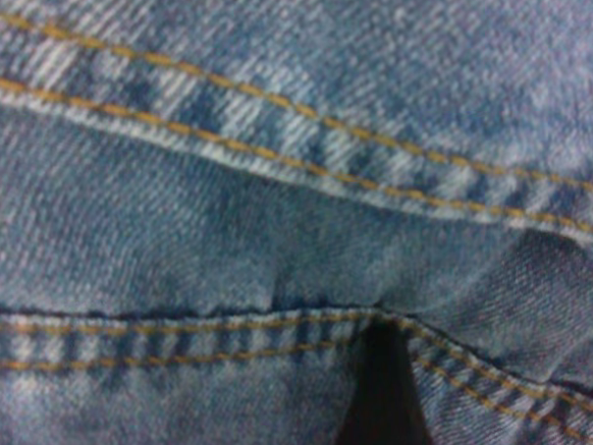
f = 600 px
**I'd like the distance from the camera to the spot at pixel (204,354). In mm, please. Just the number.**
105

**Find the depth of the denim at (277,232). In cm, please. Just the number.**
10.1

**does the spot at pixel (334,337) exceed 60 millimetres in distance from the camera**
yes

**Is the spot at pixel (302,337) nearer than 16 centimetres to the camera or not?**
yes

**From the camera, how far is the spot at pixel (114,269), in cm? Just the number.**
9.7

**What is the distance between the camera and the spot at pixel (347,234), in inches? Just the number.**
4.0

